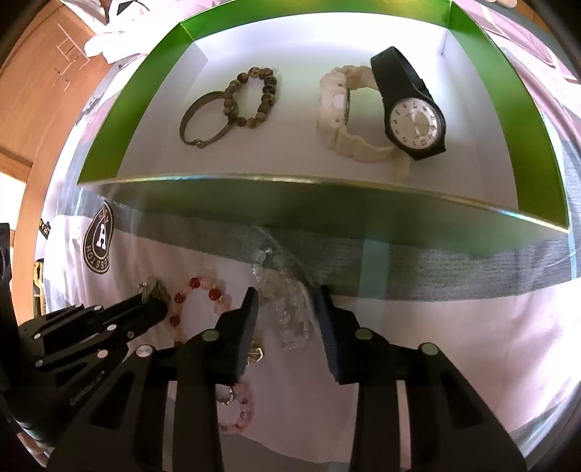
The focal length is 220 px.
How far away does the green box seen at 291,159 sit from the point where this was shot? Tell me briefly.
I'd estimate 141 millimetres.

what is distance of pixel 327,210 to the camera
Tell me briefly.
Roughly 78 millimetres from the viewpoint.

Measure the green box seen at 291,159 to pixel 413,170, straight line. Tell me briefly.
Roughly 79 millimetres in a straight line.

Which object has the greater depth, pixel 413,170 or pixel 191,354? Tell me briefly.
My answer is pixel 413,170.

Is pixel 262,426 at less than 200 millimetres from the camera? Reply YES or NO.
YES.

Is pixel 204,54 further away from the camera than pixel 203,239? Reply YES or NO.
YES.

How far do you reckon pixel 203,239 is from pixel 262,426? Tell me briefly.
It comes to 138 millimetres.

Need depth of pixel 124,322 from the camera. Tell me briefly.
108 millimetres from the camera.

